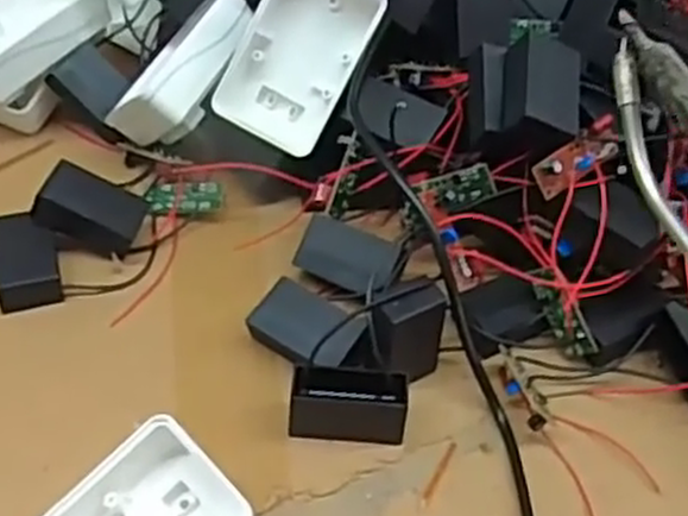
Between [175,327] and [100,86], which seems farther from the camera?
[100,86]

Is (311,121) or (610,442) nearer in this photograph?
(610,442)

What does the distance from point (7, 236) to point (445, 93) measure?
225 millimetres

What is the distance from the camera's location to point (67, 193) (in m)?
0.43

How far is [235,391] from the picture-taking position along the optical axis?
394mm

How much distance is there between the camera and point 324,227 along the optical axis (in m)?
0.44

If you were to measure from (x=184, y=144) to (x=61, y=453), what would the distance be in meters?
0.19

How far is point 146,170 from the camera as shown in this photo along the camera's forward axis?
49.0 cm

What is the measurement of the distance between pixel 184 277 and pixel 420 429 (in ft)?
0.45

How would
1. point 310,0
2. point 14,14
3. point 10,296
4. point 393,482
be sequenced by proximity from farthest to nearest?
1. point 14,14
2. point 310,0
3. point 10,296
4. point 393,482

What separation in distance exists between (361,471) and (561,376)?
0.337 ft

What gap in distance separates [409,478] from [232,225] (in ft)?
0.55

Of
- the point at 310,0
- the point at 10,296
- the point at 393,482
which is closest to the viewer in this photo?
the point at 393,482

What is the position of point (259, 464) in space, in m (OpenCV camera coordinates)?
(-0.034, 0.084, 0.370)

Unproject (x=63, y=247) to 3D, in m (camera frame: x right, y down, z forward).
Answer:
(-0.137, -0.005, 0.445)

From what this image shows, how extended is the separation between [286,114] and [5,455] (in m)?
0.21

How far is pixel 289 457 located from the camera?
1.226ft

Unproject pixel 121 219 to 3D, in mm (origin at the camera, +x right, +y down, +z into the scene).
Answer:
(-107, -19, 440)

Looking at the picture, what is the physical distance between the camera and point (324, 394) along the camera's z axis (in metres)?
0.37

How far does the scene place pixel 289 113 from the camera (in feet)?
1.54

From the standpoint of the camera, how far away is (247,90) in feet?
1.54

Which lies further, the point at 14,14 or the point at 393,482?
the point at 14,14

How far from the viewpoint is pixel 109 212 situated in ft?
1.44
